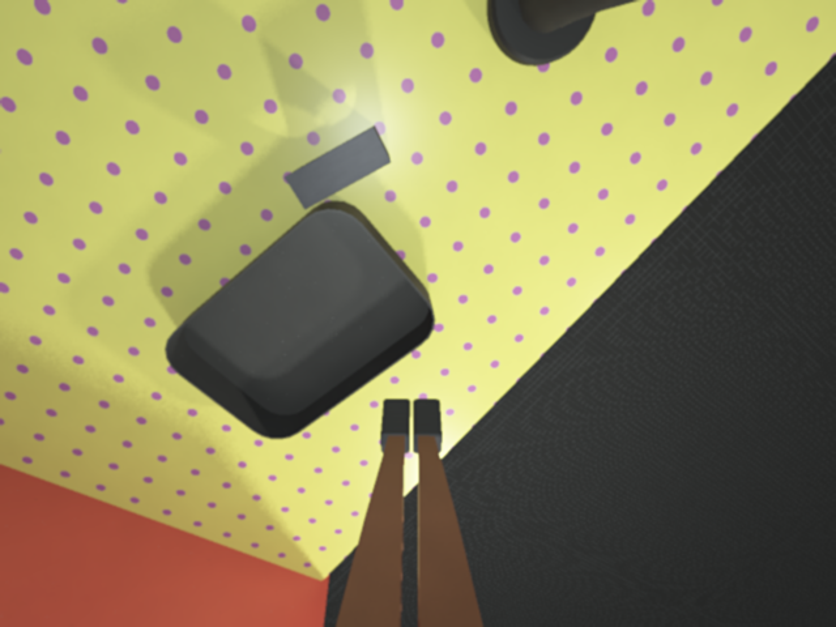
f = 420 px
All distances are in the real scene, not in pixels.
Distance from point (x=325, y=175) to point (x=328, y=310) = 16.3 centimeters
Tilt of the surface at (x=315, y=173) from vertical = 90°
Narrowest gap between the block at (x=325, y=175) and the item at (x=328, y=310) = 0.8 centimeters
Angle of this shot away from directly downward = 26°
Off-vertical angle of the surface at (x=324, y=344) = 90°
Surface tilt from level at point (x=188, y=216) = 0°
